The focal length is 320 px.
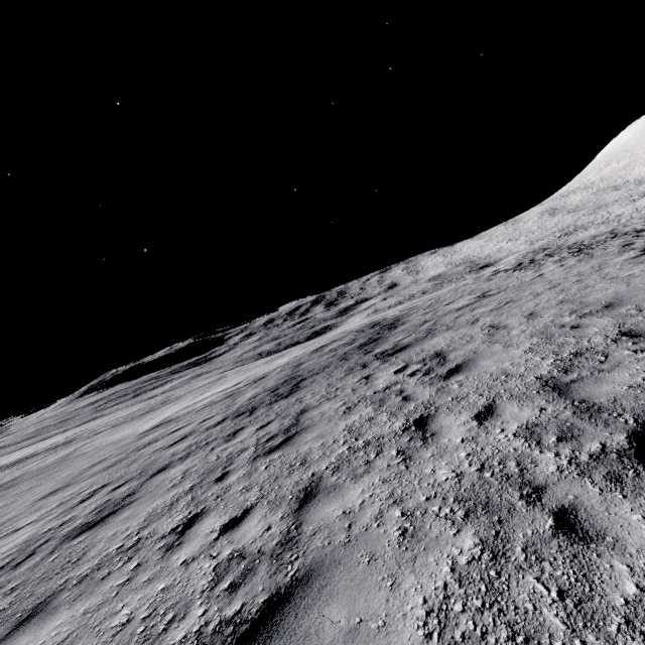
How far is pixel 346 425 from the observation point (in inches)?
262

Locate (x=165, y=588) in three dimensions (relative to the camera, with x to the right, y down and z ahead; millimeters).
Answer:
(-1903, 3225, 3916)

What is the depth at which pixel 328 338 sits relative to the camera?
27.1 m

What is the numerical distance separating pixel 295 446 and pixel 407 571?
3.93 m

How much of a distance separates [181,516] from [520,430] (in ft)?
18.2

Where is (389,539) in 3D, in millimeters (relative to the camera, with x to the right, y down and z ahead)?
(691, 2239, 3324)

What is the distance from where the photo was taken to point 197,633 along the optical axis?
122 inches

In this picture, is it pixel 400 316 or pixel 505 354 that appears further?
pixel 400 316

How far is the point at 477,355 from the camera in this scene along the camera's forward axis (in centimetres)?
779

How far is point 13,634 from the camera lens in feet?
13.7

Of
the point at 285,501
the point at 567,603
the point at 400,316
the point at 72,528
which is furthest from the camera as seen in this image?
the point at 400,316

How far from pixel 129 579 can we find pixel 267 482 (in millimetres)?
2177

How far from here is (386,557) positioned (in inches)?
123

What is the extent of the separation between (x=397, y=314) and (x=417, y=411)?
18266 millimetres

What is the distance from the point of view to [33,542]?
7047mm

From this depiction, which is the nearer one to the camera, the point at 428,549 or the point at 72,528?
the point at 428,549

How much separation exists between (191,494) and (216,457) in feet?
5.15

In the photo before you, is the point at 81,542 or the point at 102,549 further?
the point at 81,542

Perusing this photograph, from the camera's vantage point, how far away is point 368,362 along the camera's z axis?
37.8 feet

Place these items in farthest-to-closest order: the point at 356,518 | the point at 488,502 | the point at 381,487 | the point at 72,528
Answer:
the point at 72,528 > the point at 381,487 > the point at 356,518 > the point at 488,502

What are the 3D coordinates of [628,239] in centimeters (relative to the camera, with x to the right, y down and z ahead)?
(1611, -438, 1698)

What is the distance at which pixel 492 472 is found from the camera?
3711 millimetres

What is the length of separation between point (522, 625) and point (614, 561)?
845 millimetres
